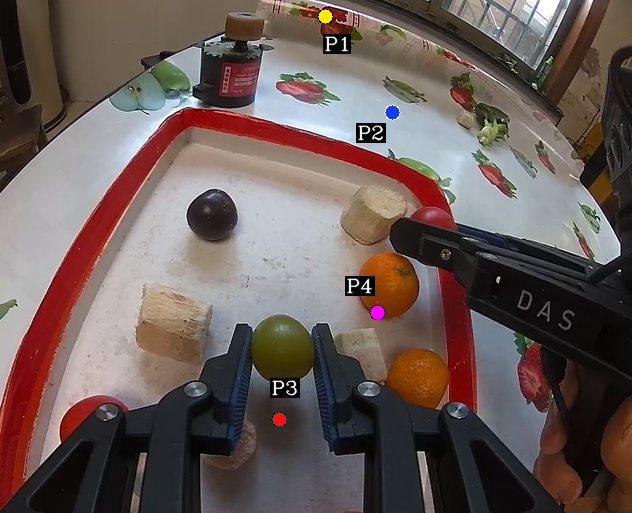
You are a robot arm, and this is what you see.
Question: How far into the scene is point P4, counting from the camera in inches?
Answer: 6in

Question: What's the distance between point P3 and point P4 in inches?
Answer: 3in

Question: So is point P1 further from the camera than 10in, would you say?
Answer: yes

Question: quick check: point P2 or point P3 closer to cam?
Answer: point P3

